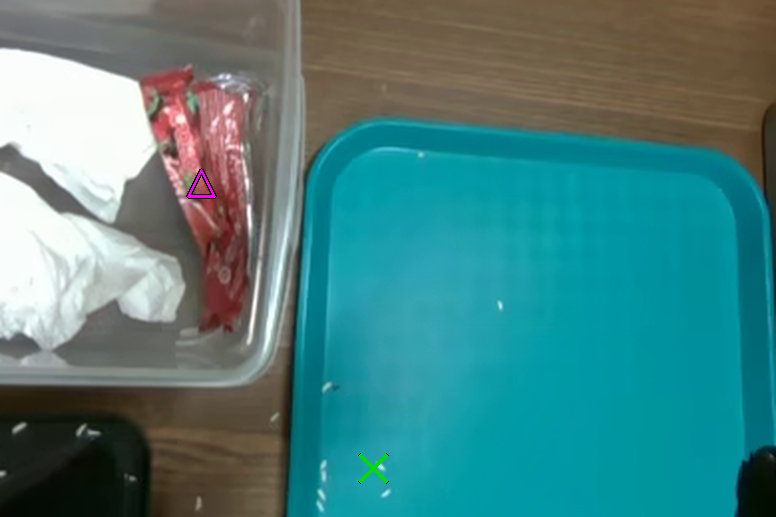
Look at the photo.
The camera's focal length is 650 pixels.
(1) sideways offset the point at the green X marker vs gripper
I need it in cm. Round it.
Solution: left 3
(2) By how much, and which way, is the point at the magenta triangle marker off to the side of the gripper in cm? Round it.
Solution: left 12
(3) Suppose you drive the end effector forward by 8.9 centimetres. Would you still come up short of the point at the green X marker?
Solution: yes
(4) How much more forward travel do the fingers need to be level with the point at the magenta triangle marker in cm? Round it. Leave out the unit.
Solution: 24
